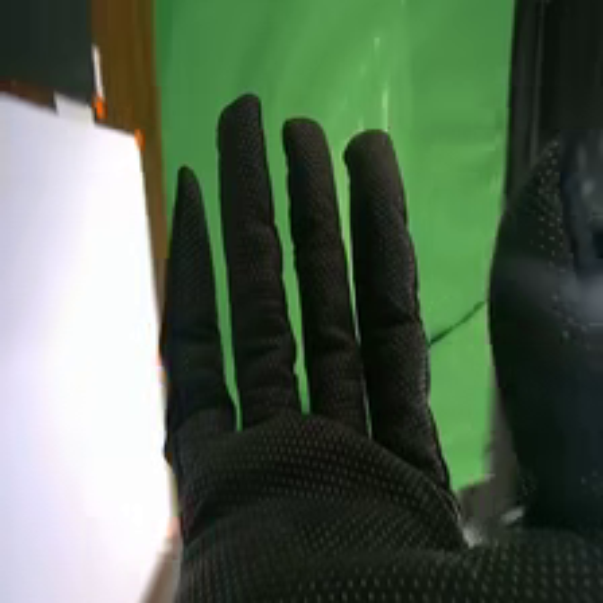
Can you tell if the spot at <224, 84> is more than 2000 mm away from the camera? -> Nope
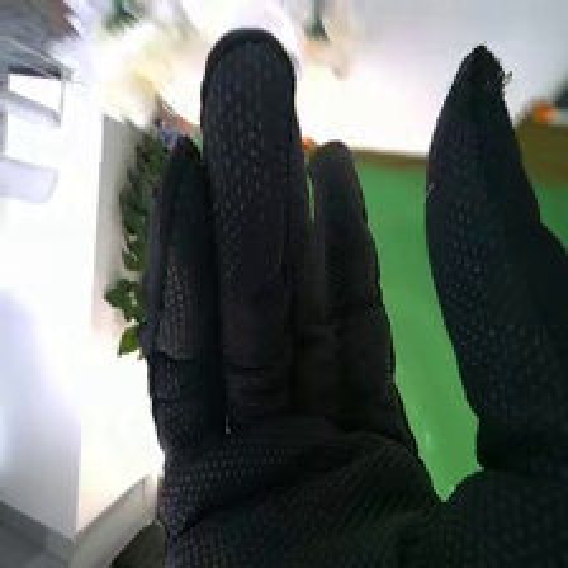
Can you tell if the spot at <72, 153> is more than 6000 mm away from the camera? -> Nope
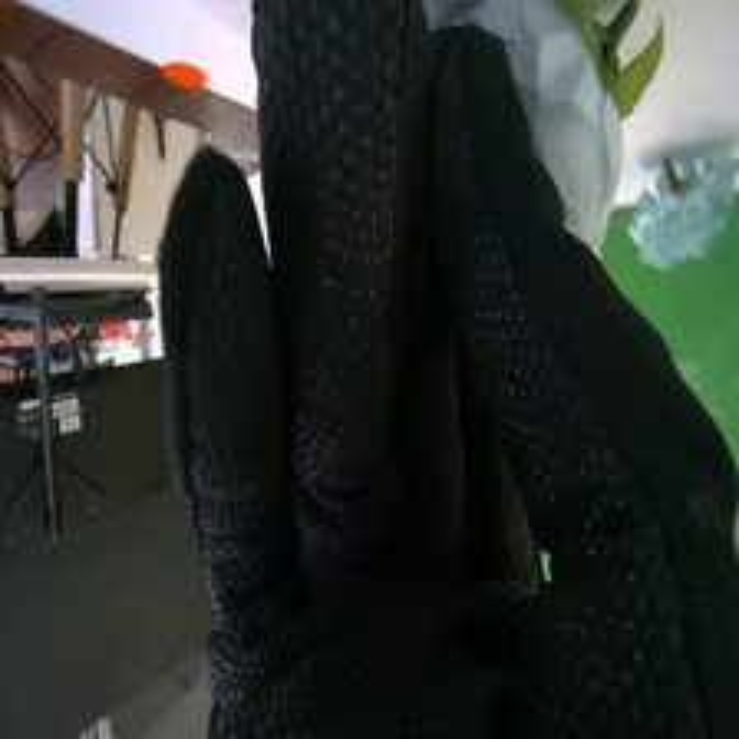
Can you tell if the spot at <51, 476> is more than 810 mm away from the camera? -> Nope
